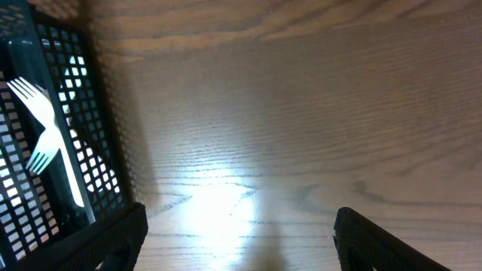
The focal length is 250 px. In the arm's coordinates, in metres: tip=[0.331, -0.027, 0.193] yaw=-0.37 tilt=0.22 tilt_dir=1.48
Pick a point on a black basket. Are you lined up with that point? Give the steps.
Black basket: pixel (46, 51)
Going straight down, the gripper lands at: (250, 127)
Offset right in the picture ≈ -0.189 m
Offset up in the picture ≈ 0.080 m
Picture right, in the arm's axes = (cos(yaw), sin(yaw)) = (cos(-0.37), sin(-0.37)) = (0.932, -0.362)
Picture up, in the arm's axes = (-sin(yaw), cos(yaw)) = (0.362, 0.932)
Move = offset right * picture right + offset up * picture up = -0.189 * (0.932, -0.362) + 0.080 * (0.362, 0.932) = (-0.147, 0.143) m
New position = tip + move = (0.331, -0.027) + (-0.147, 0.143) = (0.184, 0.116) m
Distance to move = sqrt((-0.147)^2 + 0.143^2) = 0.205 m
Lined up (within 0.02 m)? 0.205 >= 0.02, so no
